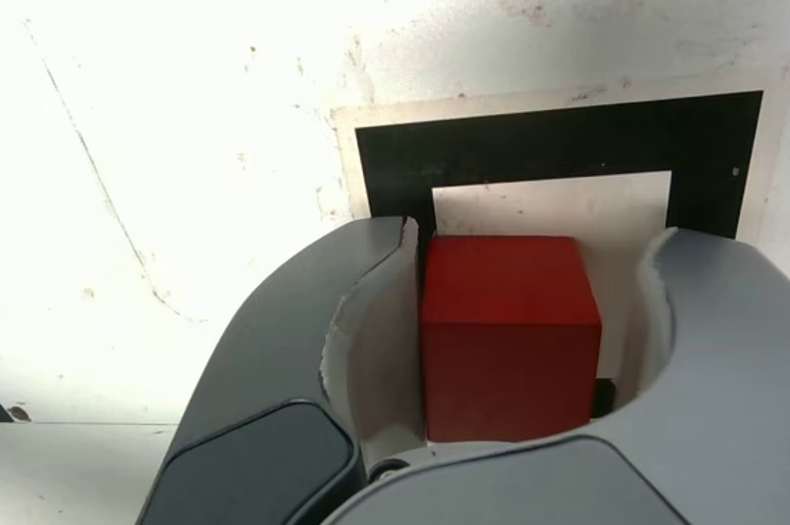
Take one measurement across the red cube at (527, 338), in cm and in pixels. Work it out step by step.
True span: about 3.9 cm
Edges: (422, 338), (600, 338)
Apparent span = 600 - 422 = 178 px
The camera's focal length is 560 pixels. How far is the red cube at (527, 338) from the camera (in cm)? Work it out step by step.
Distance = focal length * true span / apparent span = 560 * 3.9 / 178 = 12.3 cm
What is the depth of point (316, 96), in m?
0.141
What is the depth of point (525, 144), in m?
0.141
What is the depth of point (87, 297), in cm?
18.8
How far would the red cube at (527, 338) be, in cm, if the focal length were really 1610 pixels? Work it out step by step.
Distance = focal length * true span / apparent span = 1610 * 3.9 / 178 = 35.3 cm
